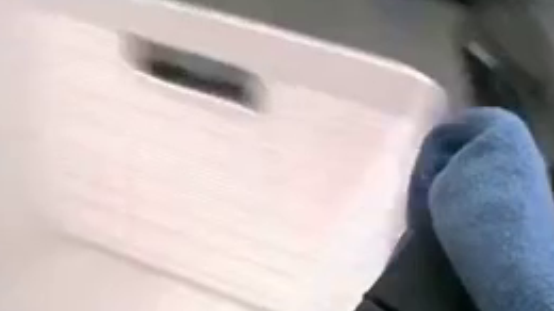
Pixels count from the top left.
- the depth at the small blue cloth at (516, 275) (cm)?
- The camera is 7.6 cm from the small blue cloth at (516, 275).
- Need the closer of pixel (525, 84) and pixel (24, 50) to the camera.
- Pixel (24, 50) is closer.
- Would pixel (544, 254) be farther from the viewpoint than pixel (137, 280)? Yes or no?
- No.
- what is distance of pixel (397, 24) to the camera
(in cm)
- 261.3 cm from the camera.
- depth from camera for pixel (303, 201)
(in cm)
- It's 41.6 cm away.
